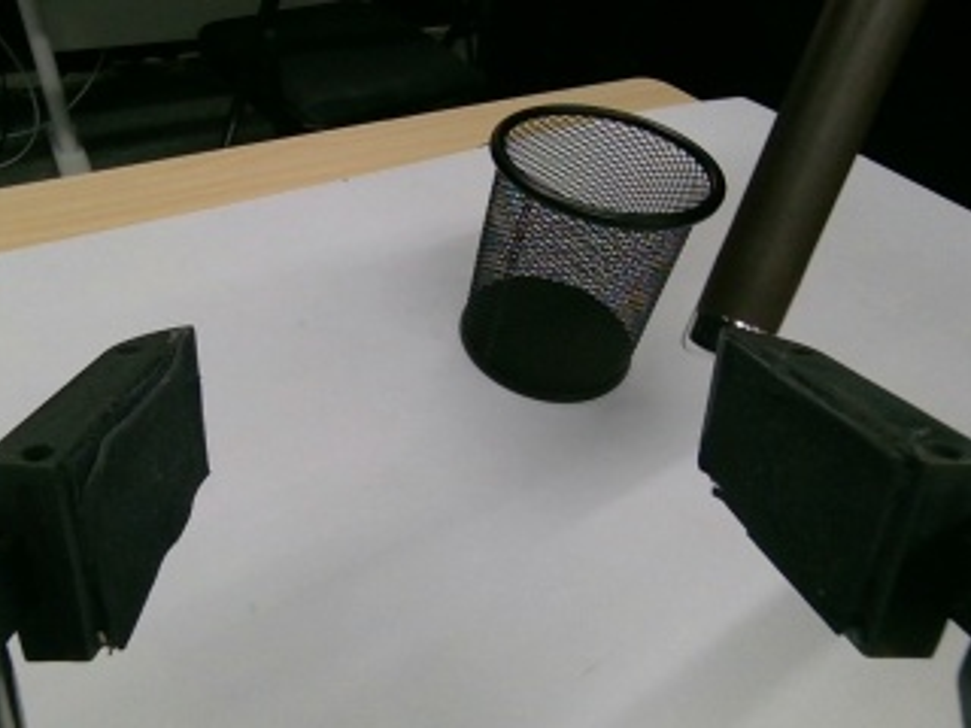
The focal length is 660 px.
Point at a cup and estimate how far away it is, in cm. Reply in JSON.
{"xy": [608, 186], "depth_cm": 29.9}
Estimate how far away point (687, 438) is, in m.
0.288
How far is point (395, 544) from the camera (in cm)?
23.8
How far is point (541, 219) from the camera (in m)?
0.239
